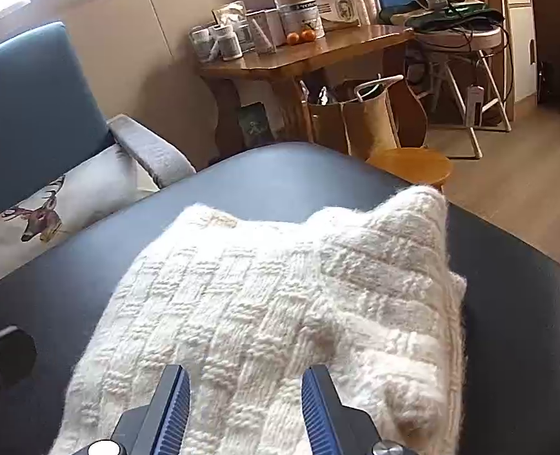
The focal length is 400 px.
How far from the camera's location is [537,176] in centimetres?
123.6

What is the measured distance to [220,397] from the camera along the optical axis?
0.167 m

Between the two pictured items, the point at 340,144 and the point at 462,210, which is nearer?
the point at 462,210

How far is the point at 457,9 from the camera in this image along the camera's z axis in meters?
1.206

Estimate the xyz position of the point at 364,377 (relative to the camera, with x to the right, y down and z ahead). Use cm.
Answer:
(3.6, 6.1, 15.4)

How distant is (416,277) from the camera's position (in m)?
0.199

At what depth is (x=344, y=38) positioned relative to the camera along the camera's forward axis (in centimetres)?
106.4

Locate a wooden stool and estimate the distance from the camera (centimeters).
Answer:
[410,162], 108.0 centimeters

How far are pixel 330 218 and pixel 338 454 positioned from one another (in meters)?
0.191

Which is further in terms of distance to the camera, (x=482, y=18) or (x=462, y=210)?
(x=482, y=18)

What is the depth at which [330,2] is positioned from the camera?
1.183 metres

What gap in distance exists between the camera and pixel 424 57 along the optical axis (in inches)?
51.98

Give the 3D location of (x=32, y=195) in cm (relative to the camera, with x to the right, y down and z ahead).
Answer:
(-58.6, -8.9, 81.8)

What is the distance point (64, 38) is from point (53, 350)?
912 mm

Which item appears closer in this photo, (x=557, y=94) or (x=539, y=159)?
(x=539, y=159)

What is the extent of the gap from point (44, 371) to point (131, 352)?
0.182 meters

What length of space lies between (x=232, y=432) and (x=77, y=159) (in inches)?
37.76

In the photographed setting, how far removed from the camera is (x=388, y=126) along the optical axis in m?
1.158
